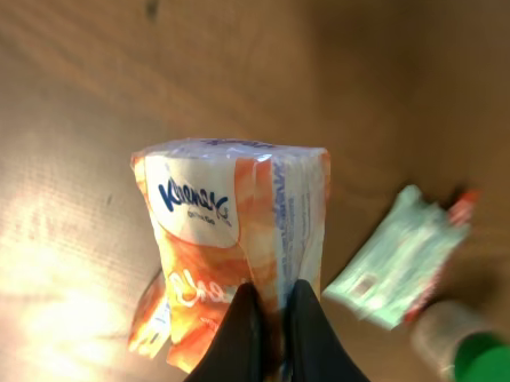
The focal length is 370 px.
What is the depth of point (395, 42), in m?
0.342
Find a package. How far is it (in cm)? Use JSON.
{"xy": [382, 286], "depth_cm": 36.2}
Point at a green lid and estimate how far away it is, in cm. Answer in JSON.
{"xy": [489, 363], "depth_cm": 34.1}
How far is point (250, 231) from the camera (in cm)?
8.1
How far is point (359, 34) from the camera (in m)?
0.334
